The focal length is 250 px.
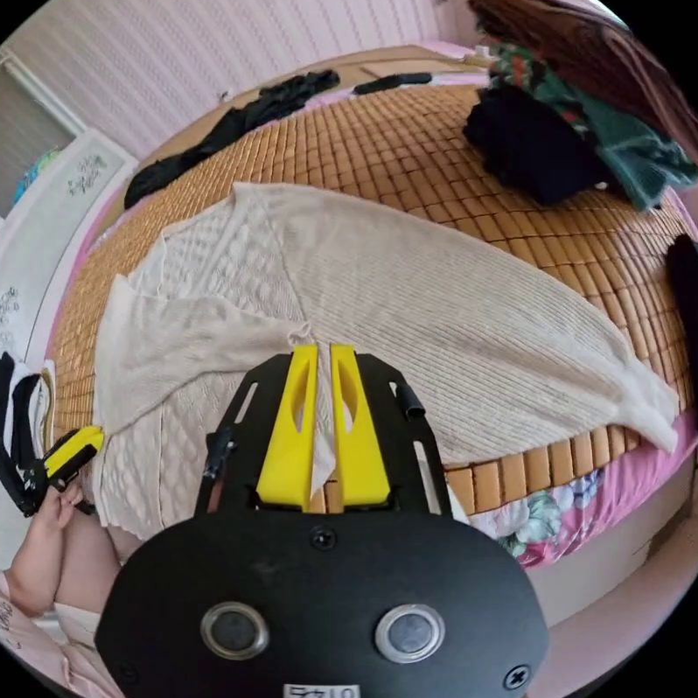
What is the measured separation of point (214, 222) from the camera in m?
0.398

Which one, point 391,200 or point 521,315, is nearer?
point 521,315

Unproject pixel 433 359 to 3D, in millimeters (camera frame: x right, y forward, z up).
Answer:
(79, 224, -9)

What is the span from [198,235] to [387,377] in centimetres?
49.3

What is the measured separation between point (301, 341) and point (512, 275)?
240 mm

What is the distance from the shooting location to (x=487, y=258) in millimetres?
241

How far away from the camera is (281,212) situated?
34.4cm

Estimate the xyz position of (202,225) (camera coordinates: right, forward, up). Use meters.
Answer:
(-0.296, 0.409, 0.256)

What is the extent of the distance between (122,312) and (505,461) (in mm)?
675

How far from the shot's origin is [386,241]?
277mm

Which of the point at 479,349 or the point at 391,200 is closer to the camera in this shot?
the point at 479,349

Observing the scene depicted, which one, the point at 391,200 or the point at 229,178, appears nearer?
the point at 391,200

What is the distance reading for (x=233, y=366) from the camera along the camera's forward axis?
26.3cm

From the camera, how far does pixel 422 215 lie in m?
0.290

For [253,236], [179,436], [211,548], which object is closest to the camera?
[211,548]

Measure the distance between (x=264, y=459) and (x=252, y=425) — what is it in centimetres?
1.4

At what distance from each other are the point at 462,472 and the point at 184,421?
0.314 metres

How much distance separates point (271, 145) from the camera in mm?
477

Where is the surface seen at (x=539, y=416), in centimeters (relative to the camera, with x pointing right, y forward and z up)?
(17.7, 18.6, -6.2)

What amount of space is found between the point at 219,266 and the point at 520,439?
1.474ft

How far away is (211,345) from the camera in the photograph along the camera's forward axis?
0.933 feet

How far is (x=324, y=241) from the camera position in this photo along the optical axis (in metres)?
0.298

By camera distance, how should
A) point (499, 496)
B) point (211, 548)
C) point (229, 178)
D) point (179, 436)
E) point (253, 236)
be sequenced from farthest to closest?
1. point (229, 178)
2. point (253, 236)
3. point (179, 436)
4. point (499, 496)
5. point (211, 548)
